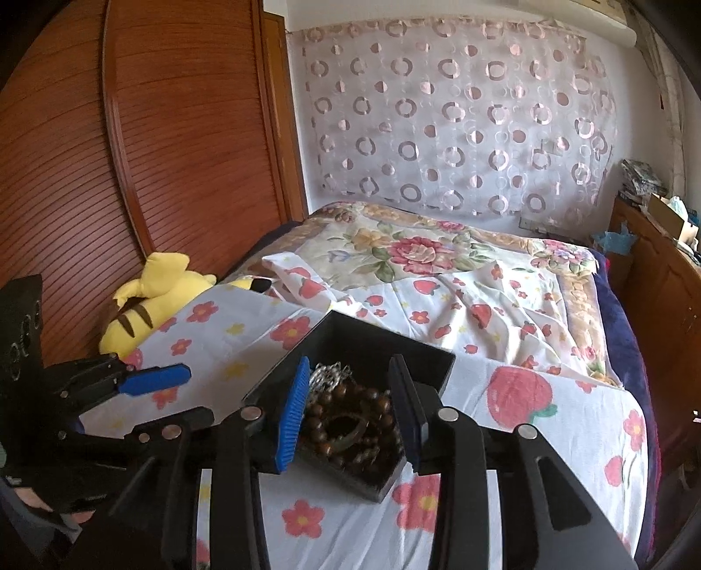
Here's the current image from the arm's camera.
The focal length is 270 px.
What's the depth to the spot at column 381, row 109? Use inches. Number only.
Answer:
61.5
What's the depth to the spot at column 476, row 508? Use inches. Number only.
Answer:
1.6
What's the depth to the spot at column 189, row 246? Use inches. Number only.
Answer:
32.8
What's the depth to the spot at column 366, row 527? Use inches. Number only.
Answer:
5.8
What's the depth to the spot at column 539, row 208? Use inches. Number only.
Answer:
57.7
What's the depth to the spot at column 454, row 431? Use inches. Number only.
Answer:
2.7
